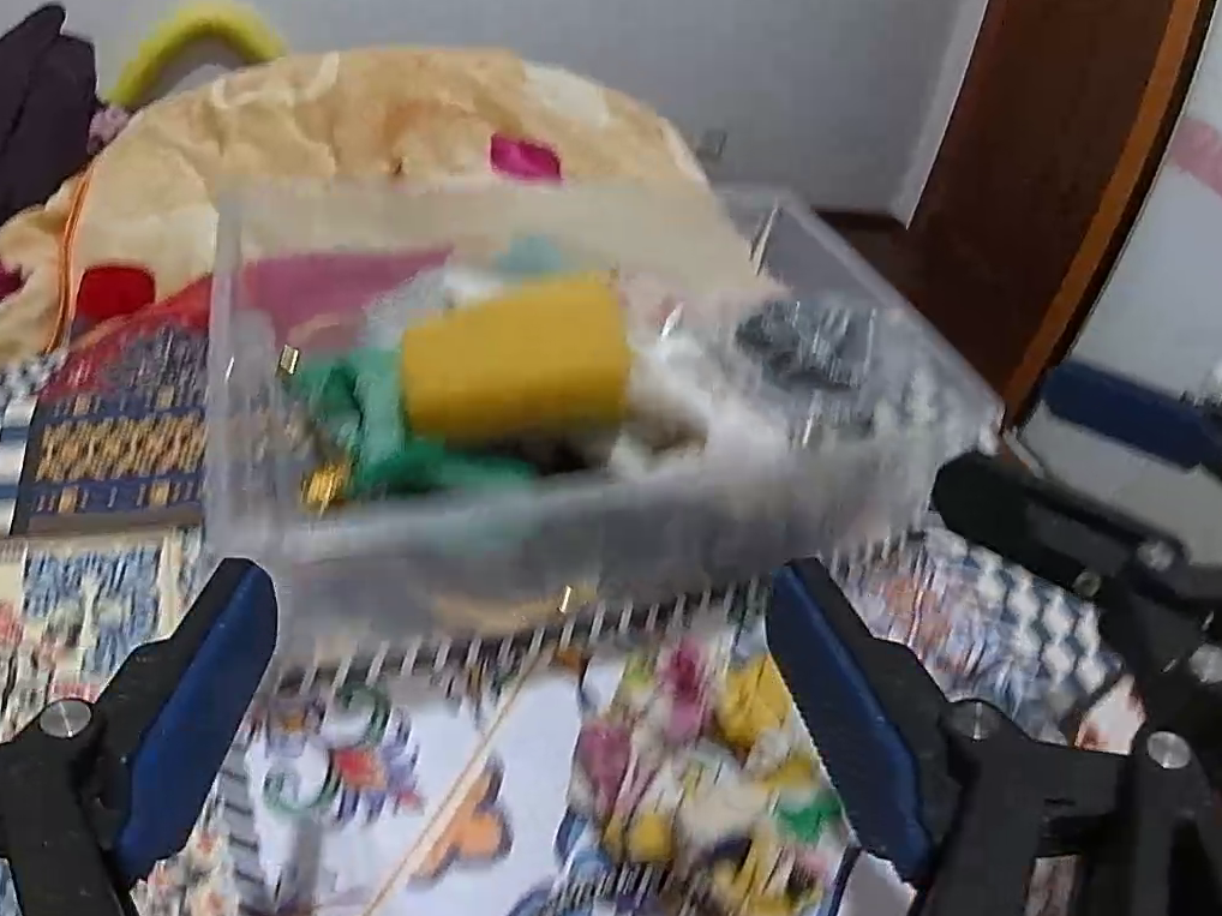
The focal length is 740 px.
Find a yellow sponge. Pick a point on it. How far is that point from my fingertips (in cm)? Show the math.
Where the fingertips would meet: pixel (522, 566), depth ≈ 13.1 cm
Yellow sponge: pixel (538, 359), depth ≈ 19.6 cm
Forward = object depth - fingertip depth = 19.6 - 13.1 = 6.5 cm
Right of the fingertips ≈ 0.4 cm
Down from the fingertips ≈ -3.9 cm
Straight-line distance = √(forward² + right² + down²) = √(6.5² + 0.4² + (-3.9)²) = 7.6 cm
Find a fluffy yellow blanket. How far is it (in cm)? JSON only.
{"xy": [412, 115], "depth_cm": 74.9}
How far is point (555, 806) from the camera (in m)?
0.179
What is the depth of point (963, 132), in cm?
197.6
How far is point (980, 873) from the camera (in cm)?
4.6
